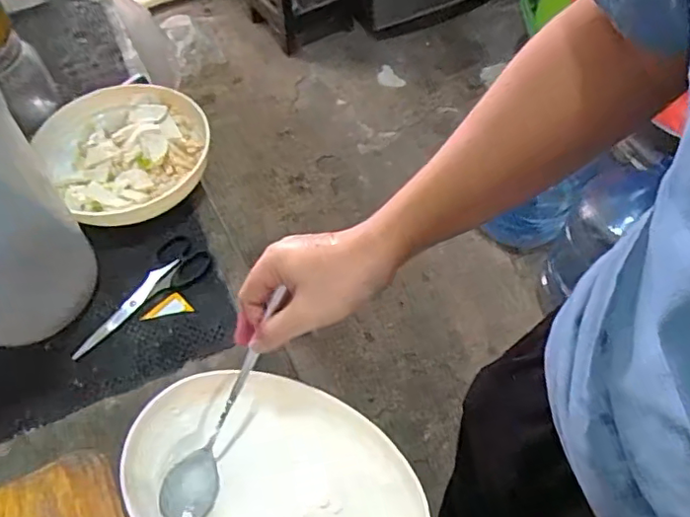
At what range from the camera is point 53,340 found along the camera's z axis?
1.741 ft

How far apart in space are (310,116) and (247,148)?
259 mm

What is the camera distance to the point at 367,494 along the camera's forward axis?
0.44 metres

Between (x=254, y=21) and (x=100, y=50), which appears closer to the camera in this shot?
(x=100, y=50)

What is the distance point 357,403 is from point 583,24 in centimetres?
108.4

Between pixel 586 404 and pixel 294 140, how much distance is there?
60.27 inches

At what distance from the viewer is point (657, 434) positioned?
0.982 feet

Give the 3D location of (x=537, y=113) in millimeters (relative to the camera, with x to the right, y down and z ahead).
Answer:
(128, -96, 382)

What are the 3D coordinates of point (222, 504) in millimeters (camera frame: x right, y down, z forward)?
(-94, 190, 443)

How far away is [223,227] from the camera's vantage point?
0.61m

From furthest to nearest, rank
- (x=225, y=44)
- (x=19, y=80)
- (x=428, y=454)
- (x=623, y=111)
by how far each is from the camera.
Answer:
(x=225, y=44), (x=428, y=454), (x=19, y=80), (x=623, y=111)

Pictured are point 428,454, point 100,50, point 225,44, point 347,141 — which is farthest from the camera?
point 225,44

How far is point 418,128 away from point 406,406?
2.953 ft

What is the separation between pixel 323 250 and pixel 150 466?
0.22 metres

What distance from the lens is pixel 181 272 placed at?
570 mm

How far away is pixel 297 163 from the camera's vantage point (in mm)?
1757

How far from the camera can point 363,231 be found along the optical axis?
1.360 ft

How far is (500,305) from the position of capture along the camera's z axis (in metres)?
1.41

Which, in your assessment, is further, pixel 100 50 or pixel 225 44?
pixel 225 44

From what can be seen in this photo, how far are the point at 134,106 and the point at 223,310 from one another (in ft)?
0.89

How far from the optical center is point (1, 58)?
0.62m

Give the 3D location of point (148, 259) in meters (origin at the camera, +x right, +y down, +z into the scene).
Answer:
(-0.197, 0.001, 0.574)

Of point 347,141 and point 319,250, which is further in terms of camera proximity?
point 347,141
